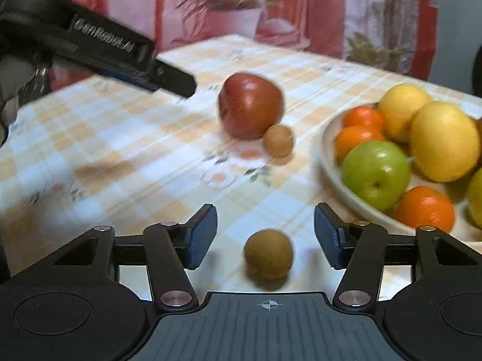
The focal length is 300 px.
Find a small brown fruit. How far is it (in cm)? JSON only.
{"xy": [278, 141], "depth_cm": 24.5}
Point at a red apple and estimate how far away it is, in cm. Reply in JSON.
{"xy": [250, 105], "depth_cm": 24.8}
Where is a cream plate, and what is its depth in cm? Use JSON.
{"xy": [329, 147], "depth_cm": 23.3}
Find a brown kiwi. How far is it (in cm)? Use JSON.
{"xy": [268, 255], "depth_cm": 14.5}
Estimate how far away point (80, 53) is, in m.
0.126
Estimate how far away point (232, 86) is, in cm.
25.7
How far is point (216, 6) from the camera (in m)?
0.706
